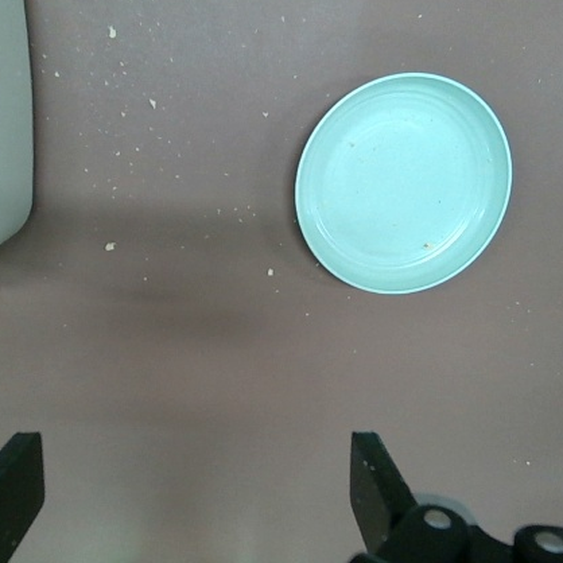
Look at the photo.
Question: Looking at the mint-green plate, how wide is it?
Answer: around 20.0 centimeters

